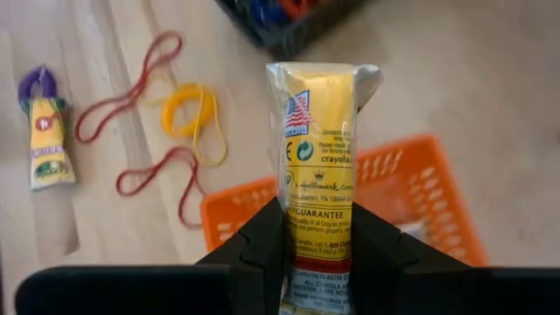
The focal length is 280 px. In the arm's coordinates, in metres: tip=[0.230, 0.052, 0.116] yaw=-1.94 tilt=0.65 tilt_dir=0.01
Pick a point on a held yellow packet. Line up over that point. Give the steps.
Held yellow packet: pixel (319, 166)
Going straight down, the gripper lands at: (308, 207)
Offset right in the picture: about 0.009 m
Offset up in the picture: about 0.009 m
Picture right, in the arm's axes = (cos(yaw), sin(yaw)) = (cos(-1.94), sin(-1.94)) = (-0.361, -0.933)
Picture up, in the arm's axes = (-sin(yaw), cos(yaw)) = (0.933, -0.361)
Move = offset right * picture right + offset up * picture up = 0.009 * (-0.361, -0.933) + 0.009 * (0.933, -0.361) = (0.005, -0.012) m
Goal = tip + move = (0.230, 0.052) + (0.005, -0.012) = (0.235, 0.040) m
Distance to move = sqrt(0.005^2 + (-0.012)^2) = 0.013 m
Lined up to begin with (within 0.02 m)? 0.013 < 0.02, so yes
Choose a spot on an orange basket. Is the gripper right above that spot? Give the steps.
Orange basket: pixel (429, 187)
Going straight down, the gripper lands at: (308, 207)
Offset right in the picture: about 0.063 m
Offset up in the picture: about 0.018 m
Picture right, in the arm's axes = (cos(yaw), sin(yaw)) = (cos(-1.94), sin(-1.94)) = (-0.361, -0.933)
Picture up, in the arm's axes = (-sin(yaw), cos(yaw)) = (0.933, -0.361)
Move = offset right * picture right + offset up * picture up = 0.063 * (-0.361, -0.933) + 0.018 * (0.933, -0.361) = (-0.006, -0.065) m
Goal = tip + move = (0.230, 0.052) + (-0.006, -0.065) = (0.224, -0.013) m
Distance to move = sqrt((-0.006)^2 + (-0.065)^2) = 0.065 m
Lined up (within 0.02 m)? 0.065 >= 0.02, so no
